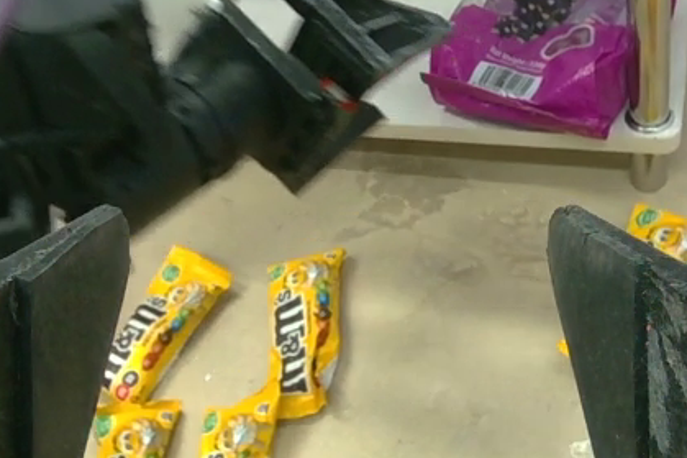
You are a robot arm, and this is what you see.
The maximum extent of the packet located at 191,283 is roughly twelve centimetres.
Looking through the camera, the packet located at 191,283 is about fifty-six centimetres away.
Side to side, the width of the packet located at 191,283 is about five centimetres.
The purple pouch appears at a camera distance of forty-eight centimetres.
